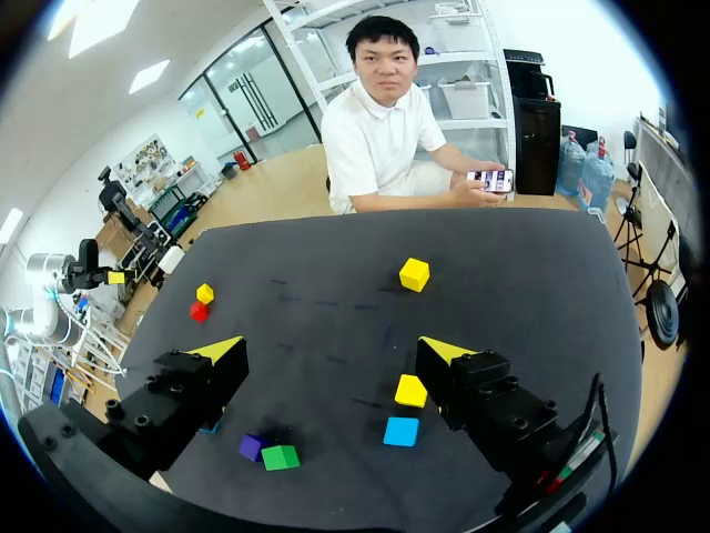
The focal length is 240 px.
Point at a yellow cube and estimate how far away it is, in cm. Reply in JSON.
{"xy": [415, 271], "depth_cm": 29.8}
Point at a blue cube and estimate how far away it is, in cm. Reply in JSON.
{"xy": [401, 433], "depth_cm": 17.1}
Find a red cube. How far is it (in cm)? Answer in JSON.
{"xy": [198, 311], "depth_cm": 42.7}
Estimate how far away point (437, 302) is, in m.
0.29
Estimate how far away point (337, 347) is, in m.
0.30
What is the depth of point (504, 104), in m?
0.88
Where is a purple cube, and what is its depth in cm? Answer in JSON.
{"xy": [250, 449], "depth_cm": 19.7}
